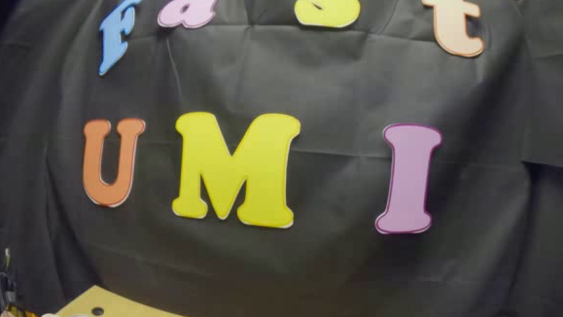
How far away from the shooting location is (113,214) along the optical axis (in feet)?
2.76

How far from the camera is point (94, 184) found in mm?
860

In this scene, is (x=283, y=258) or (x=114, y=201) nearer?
(x=283, y=258)

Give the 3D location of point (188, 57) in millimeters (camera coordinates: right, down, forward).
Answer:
(-289, -341, 841)

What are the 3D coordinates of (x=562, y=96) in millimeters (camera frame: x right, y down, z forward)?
(815, -253, 609)

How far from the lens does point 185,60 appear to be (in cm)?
84.2

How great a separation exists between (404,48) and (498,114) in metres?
0.36

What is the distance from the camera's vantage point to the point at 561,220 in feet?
1.94

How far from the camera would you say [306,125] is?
2.518 ft

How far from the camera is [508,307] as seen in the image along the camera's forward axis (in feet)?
2.19

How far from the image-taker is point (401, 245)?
715 mm

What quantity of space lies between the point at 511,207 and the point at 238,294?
33.45 inches

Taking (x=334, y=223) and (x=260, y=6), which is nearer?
(x=334, y=223)

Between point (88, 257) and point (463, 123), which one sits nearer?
point (463, 123)

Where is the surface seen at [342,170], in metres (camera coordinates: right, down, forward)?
(0.149, 0.033, 0.734)

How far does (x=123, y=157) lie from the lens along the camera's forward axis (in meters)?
0.85

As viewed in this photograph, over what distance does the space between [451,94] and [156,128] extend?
835 mm

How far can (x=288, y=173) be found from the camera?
2.490 ft

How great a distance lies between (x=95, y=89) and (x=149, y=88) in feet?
0.81

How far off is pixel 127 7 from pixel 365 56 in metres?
0.93

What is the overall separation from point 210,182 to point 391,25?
712mm
